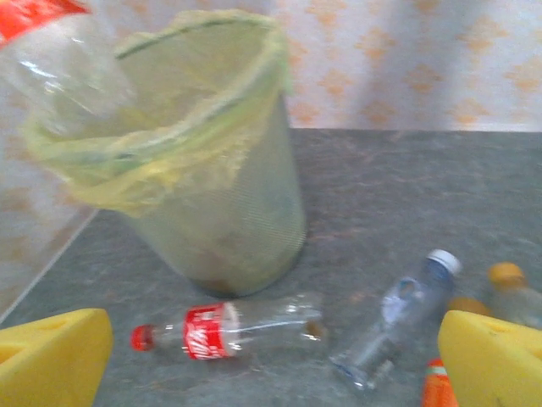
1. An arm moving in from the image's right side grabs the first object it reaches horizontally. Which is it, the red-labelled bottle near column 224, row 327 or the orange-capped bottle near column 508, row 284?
the orange-capped bottle
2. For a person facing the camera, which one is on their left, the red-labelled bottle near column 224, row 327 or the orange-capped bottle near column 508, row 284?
the orange-capped bottle
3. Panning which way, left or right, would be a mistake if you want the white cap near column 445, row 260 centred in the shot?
left
